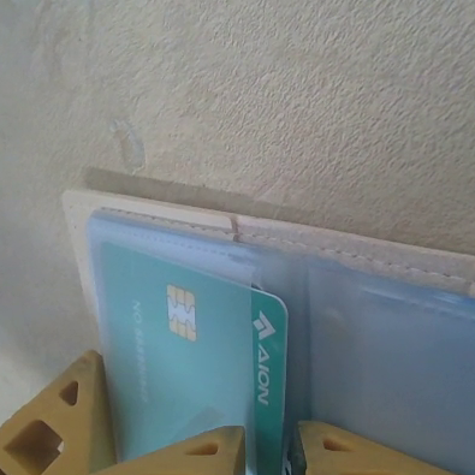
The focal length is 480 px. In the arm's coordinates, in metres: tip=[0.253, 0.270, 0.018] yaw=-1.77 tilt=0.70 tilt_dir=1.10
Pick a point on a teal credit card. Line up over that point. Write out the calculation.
Teal credit card: pixel (268, 349)
Where the gripper would land: (272, 444)
Gap right in the image ≈ -0.001 m
Gap up in the image ≈ 0.020 m
Image right, in the arm's axes = (cos(yaw), sin(yaw)) = (cos(-1.77), sin(-1.77)) = (-0.198, -0.980)
Image up, in the arm's axes = (-sin(yaw), cos(yaw)) = (0.980, -0.198)
Move = gap right · image right + gap up · image up = -0.001 · (-0.198, -0.980) + 0.020 · (0.980, -0.198) = (0.020, -0.003) m
Target = tip + move = (0.253, 0.270) + (0.020, -0.003) = (0.273, 0.267) m
Length of the move = √(0.020² + (-0.003)²) = 0.02022 m
Lined up before moving (within 0.02 m)? 0.02022 ≥ 0.02, so no
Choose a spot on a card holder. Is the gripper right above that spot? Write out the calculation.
Card holder: pixel (392, 271)
Where the gripper would land: (272, 444)
Gap right in the image ≈ 0.020 m
Gap up in the image ≈ 0.038 m
Image right, in the arm's axes = (cos(yaw), sin(yaw)) = (cos(-1.77), sin(-1.77)) = (-0.198, -0.980)
Image up, in the arm's axes = (-sin(yaw), cos(yaw)) = (0.980, -0.198)
Move = gap right · image right + gap up · image up = 0.020 · (-0.198, -0.980) + 0.038 · (0.980, -0.198) = (0.033, -0.027) m
Target = tip + move = (0.253, 0.270) + (0.033, -0.027) = (0.286, 0.243) m
Length of the move = √(0.033² + (-0.027)²) = 0.043 m
Lined up (within 0.02 m)? 0.043 ≥ 0.02, so no
